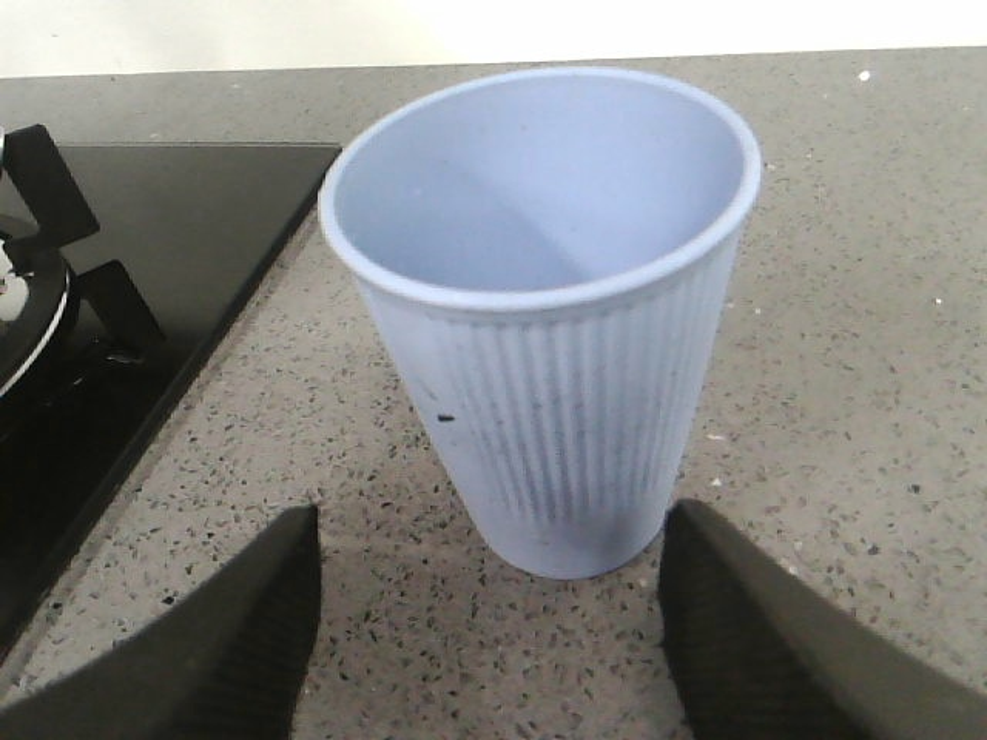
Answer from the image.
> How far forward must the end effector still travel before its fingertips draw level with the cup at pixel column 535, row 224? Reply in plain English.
For the fingertips to be even with the cup at pixel column 535, row 224, the arm must advance 92 millimeters.
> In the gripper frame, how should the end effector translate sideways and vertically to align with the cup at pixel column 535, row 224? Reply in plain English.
The sideways and vertical offset from the gripper's axis to the cup at pixel column 535, row 224 is 10 millimeters right and 34 millimeters up.
